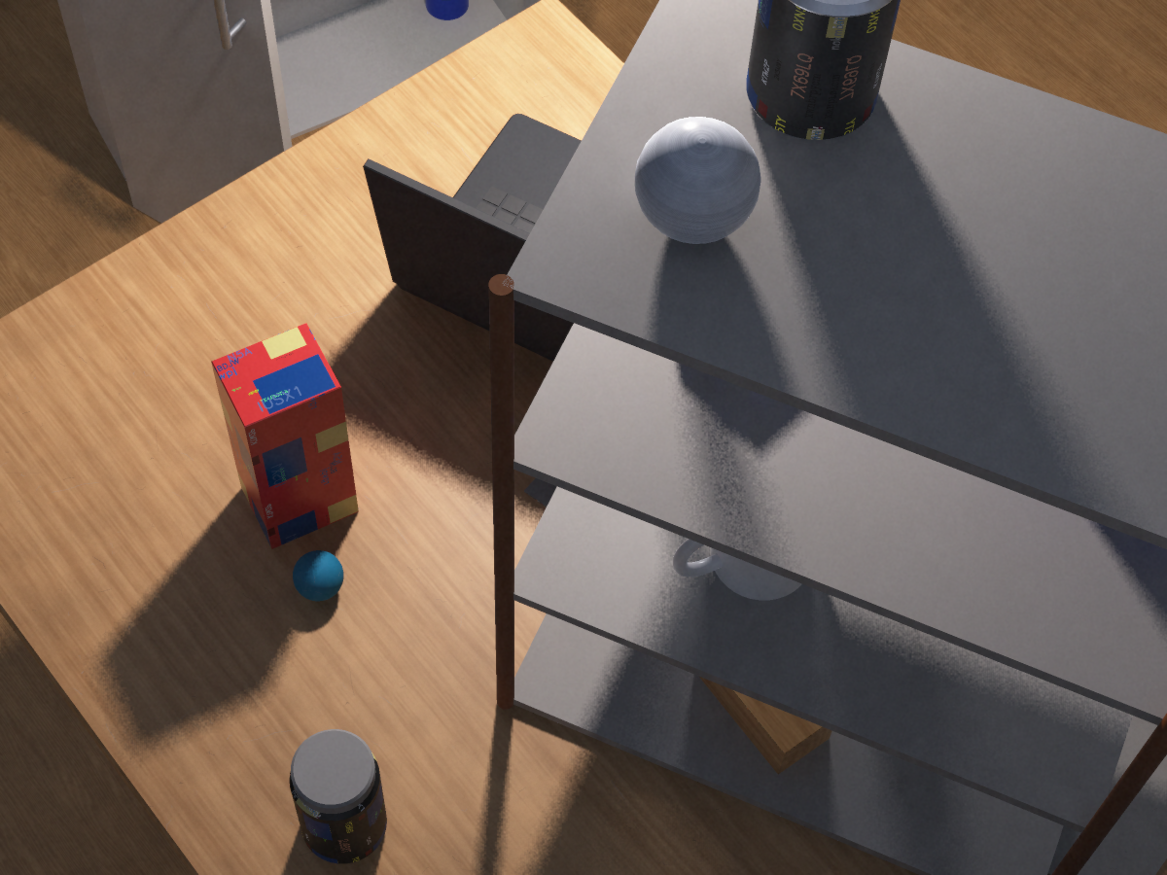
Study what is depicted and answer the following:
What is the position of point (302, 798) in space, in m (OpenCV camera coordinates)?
(-0.193, 0.249, 1.421)

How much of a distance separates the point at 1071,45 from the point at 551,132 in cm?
126.6

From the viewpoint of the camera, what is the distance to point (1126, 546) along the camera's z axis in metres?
1.24

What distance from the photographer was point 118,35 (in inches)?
92.27

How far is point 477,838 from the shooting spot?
1.53 meters

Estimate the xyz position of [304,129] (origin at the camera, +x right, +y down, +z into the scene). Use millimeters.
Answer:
(-370, -409, 2740)

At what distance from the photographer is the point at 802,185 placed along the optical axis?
113.2cm

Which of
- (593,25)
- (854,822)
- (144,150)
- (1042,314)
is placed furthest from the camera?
(593,25)

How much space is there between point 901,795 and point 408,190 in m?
0.59

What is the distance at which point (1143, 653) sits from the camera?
120.0 centimetres

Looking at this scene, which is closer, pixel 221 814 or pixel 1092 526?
pixel 1092 526

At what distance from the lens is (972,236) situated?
44.00 inches

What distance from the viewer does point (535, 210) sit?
5.909 ft

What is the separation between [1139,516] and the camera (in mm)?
1034

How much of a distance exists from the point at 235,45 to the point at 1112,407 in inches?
54.10

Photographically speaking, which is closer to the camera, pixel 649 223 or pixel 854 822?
pixel 649 223

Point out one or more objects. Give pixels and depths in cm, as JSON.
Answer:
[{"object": "ball", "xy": [318, 576], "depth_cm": 159.3}]

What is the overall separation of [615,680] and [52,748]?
962 mm
